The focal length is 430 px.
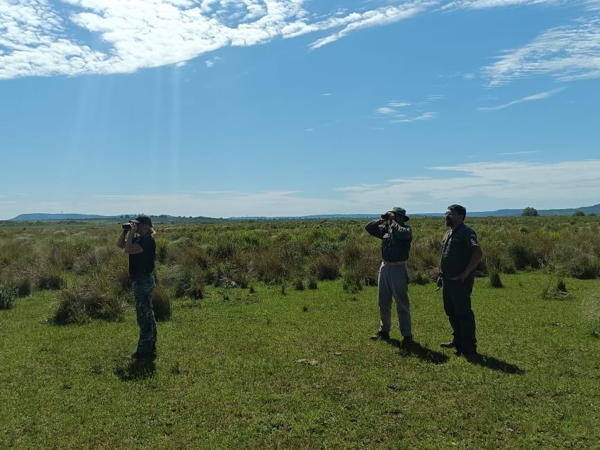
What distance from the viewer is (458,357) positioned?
7.09 metres

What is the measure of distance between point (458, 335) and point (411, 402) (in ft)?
7.68

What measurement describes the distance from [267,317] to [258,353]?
269 centimetres

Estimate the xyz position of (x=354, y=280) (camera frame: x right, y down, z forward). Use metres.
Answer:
(1.77, 1.85, 14.31)

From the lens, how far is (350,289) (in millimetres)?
13474

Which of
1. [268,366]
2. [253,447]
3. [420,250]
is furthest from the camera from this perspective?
[420,250]

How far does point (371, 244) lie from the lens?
18686 millimetres

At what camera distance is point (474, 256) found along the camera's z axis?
6990 mm

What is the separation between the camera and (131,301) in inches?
440

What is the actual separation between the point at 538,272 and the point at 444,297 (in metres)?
10.6

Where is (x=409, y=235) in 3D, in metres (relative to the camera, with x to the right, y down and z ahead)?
(1.88, 0.19, 7.60)

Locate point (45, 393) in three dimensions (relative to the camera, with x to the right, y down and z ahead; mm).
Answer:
(-3540, 2349, 5673)

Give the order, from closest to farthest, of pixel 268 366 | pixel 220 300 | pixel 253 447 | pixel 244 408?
pixel 253 447
pixel 244 408
pixel 268 366
pixel 220 300

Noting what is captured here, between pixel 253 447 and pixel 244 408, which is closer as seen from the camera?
pixel 253 447

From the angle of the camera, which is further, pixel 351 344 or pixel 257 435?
pixel 351 344

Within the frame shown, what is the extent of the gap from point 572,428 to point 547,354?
2695 millimetres

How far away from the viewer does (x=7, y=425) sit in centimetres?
479

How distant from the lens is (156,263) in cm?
1656

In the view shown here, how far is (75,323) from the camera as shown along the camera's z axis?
31.0 feet

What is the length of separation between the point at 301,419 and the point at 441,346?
355cm

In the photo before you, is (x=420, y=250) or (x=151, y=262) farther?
(x=420, y=250)

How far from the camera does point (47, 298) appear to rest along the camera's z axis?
12220 mm

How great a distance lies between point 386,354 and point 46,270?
12364 millimetres
